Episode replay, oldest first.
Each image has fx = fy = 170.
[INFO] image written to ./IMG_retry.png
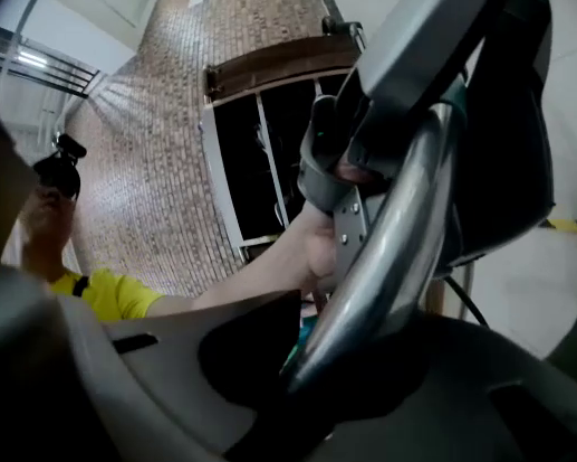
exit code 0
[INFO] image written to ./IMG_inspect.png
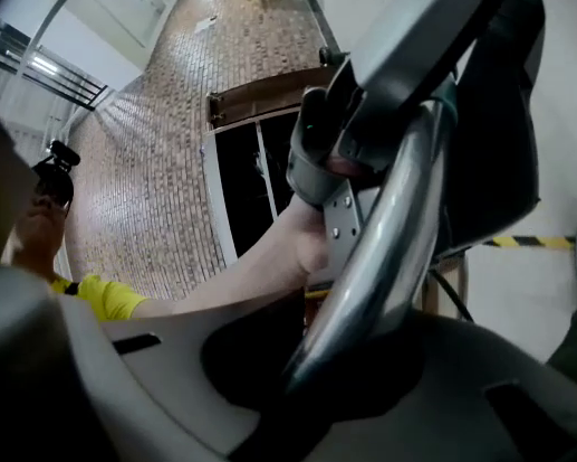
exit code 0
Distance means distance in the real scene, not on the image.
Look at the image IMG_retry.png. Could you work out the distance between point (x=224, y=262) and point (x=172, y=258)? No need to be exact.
around 0.53 m
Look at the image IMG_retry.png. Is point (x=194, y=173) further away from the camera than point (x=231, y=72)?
yep
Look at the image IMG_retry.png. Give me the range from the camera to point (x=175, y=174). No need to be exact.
around 1.16 m
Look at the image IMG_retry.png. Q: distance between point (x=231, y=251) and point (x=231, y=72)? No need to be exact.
around 1.14 m
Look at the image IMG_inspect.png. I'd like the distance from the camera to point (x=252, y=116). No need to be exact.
around 0.68 m
